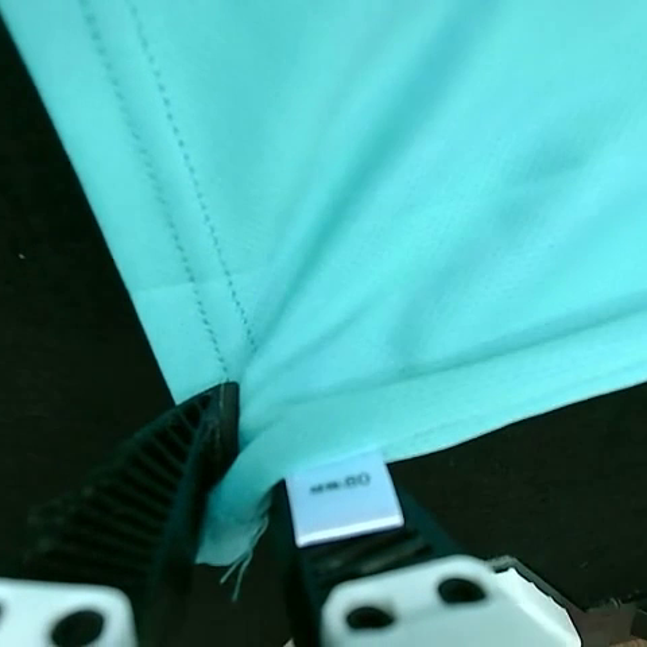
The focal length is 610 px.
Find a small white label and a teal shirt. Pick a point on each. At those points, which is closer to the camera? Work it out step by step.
Small white label: pixel (341, 503), depth ≈ 9.4 cm
Teal shirt: pixel (415, 202), depth ≈ 12.7 cm
Comparison: 9.4 < 12.7
Closer to the camera: small white label
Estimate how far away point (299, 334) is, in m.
0.13
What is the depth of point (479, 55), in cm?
11.7
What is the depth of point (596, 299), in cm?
14.4
